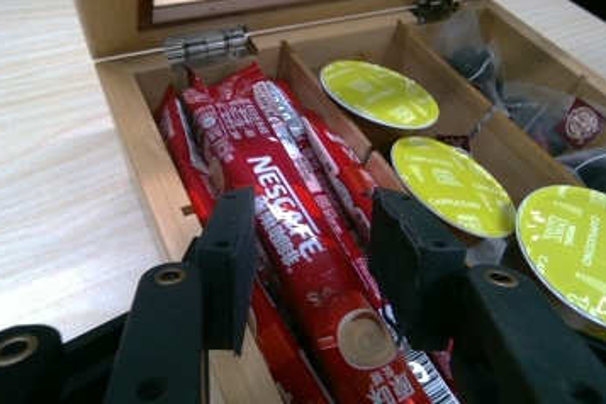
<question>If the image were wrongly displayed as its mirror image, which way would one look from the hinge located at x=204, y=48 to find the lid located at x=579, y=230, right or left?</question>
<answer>left</answer>
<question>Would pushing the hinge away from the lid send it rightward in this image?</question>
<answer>no</answer>
